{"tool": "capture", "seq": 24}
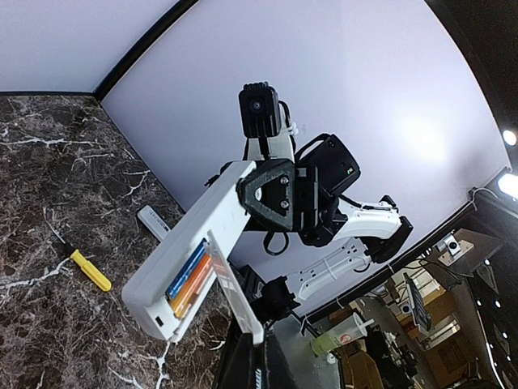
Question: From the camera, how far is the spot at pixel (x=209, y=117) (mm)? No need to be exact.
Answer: approximately 750mm

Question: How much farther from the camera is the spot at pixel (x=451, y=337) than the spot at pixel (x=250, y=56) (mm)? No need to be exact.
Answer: approximately 2911mm

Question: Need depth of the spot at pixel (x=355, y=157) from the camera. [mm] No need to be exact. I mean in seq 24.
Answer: approximately 724mm

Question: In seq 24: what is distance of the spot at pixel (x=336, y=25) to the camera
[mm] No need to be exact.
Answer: approximately 636mm

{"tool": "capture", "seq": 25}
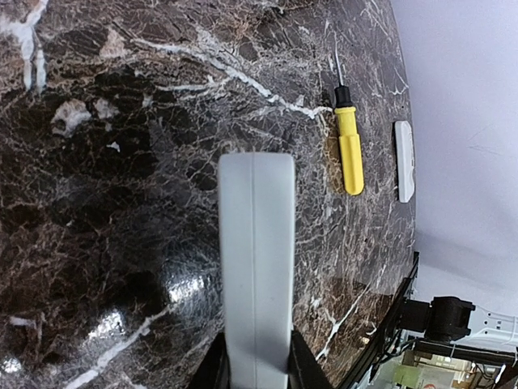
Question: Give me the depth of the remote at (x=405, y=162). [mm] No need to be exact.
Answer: approximately 389mm

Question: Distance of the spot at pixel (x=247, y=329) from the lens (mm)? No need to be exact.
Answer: approximately 73mm

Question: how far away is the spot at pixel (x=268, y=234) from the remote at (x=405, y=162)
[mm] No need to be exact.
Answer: approximately 402mm

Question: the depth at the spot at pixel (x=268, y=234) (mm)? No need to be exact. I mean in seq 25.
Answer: approximately 69mm

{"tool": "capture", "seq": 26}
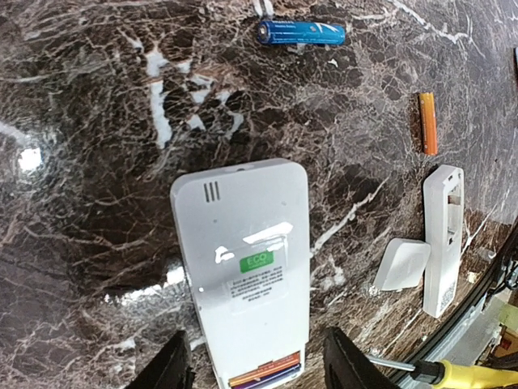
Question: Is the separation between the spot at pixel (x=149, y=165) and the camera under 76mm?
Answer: no

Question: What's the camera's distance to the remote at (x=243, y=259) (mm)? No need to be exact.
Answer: approximately 108mm

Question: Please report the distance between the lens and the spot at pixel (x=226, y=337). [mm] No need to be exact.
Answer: approximately 115mm

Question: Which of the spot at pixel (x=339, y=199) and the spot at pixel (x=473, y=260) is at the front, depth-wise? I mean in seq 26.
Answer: the spot at pixel (x=339, y=199)

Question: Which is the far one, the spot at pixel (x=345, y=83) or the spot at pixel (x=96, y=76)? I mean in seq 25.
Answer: the spot at pixel (x=345, y=83)

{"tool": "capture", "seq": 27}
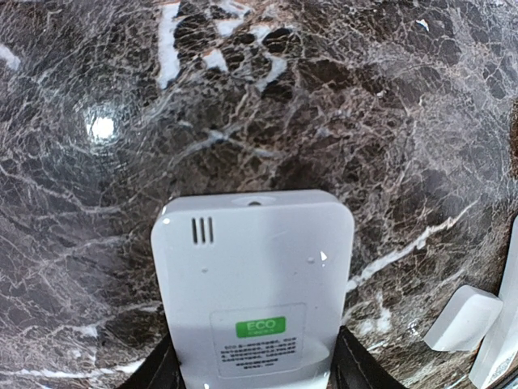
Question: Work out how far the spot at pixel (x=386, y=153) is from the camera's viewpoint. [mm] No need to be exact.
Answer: approximately 85mm

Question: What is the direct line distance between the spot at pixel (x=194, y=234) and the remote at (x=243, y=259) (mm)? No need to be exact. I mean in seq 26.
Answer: approximately 23mm

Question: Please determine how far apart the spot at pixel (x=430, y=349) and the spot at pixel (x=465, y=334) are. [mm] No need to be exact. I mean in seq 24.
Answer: approximately 700mm

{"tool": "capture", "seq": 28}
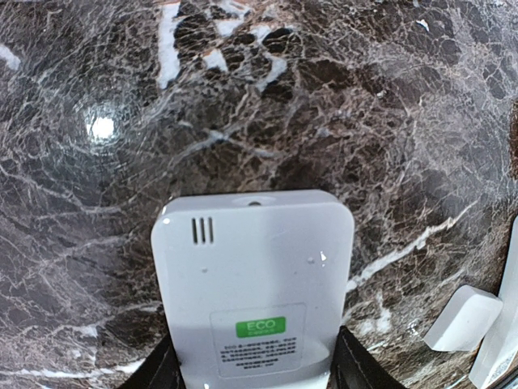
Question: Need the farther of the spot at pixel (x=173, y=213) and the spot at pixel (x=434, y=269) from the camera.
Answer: the spot at pixel (x=434, y=269)

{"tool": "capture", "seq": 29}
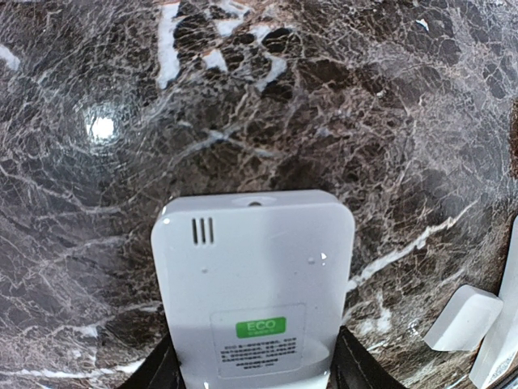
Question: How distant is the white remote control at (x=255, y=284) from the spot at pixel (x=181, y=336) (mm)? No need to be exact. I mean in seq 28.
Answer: approximately 30mm

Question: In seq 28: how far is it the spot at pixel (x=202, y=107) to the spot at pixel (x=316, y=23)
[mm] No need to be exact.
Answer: approximately 43mm

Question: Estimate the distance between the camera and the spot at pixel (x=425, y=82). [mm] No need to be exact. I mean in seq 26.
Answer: approximately 158mm

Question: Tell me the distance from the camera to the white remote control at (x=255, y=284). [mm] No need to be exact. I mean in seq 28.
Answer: approximately 72mm

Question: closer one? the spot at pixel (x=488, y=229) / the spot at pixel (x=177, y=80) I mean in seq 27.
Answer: the spot at pixel (x=177, y=80)

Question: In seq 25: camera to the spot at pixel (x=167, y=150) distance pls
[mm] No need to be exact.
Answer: approximately 121mm

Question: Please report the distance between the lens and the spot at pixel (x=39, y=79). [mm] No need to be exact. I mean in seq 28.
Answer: approximately 64mm

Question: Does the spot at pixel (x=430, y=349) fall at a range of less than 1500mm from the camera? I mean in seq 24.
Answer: no

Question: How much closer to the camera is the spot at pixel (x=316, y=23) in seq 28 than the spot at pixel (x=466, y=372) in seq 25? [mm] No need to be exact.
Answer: 418mm

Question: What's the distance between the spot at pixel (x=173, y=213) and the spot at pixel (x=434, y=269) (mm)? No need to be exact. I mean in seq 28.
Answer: approximately 110mm

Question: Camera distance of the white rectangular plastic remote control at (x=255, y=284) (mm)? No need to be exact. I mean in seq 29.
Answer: approximately 72mm

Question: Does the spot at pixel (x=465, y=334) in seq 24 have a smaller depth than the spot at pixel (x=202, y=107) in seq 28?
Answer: no

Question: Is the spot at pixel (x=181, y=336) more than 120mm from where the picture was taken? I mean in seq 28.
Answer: no

